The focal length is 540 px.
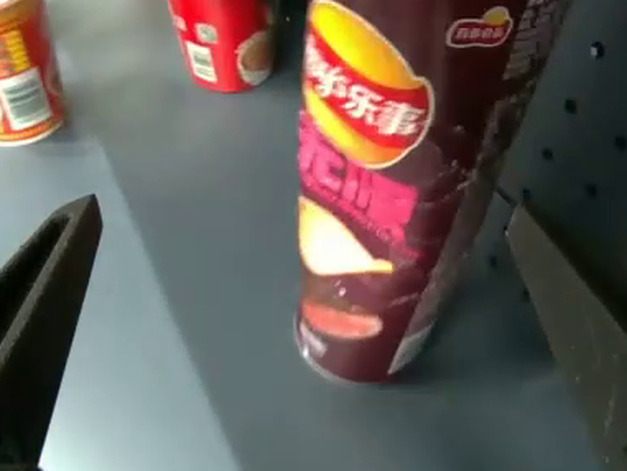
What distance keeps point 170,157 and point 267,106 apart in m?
0.092

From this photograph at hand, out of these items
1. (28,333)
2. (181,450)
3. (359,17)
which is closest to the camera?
(28,333)

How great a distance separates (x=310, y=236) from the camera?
219 mm

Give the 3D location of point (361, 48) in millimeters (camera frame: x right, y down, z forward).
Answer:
(13, -49, 143)

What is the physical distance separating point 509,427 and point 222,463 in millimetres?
139

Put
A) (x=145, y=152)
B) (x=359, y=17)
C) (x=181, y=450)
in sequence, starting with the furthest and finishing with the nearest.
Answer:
(x=145, y=152) > (x=181, y=450) > (x=359, y=17)

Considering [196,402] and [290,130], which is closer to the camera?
[196,402]

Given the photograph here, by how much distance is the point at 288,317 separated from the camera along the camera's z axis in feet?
1.004

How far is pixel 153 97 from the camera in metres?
0.439

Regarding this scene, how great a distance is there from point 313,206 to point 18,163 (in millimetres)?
285

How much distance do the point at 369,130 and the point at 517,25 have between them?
0.156 ft

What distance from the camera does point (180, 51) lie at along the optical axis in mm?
486

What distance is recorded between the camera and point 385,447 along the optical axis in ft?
0.855

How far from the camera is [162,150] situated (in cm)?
39.6

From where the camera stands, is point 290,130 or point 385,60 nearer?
point 385,60

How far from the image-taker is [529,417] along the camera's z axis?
0.272 m

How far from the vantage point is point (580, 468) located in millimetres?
258

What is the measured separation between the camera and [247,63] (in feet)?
1.343

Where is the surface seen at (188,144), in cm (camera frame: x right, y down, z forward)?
(-9.4, -6.9, 40.1)

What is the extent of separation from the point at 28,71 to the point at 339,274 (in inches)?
10.41

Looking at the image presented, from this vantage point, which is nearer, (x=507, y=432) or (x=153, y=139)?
(x=507, y=432)

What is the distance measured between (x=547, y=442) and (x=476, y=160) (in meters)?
0.166

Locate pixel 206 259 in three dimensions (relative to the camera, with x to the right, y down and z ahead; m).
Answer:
(-0.066, 0.014, 0.331)
